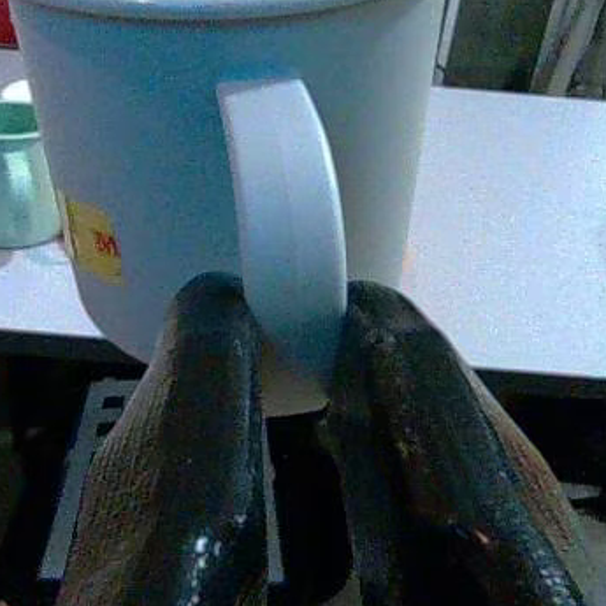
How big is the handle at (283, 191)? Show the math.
Real size ≈ 3.8 cm
Opposite edges: (270, 79), (307, 379)
Size in the image = √((307 − 270)² + (379 − 79)²) = 302 px
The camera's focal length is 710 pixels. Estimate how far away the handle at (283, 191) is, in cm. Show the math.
Distance = focal length × real size ÷ size in the image = 710 × 3.8 ÷ 302 = 8.9 cm
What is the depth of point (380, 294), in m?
0.090
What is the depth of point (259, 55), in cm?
9.4
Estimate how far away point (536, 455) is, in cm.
6.7
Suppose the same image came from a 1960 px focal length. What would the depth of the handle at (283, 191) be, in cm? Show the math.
Distance = focal length × real size ÷ size in the image = 1960 × 3.8 ÷ 302 = 24.7 cm
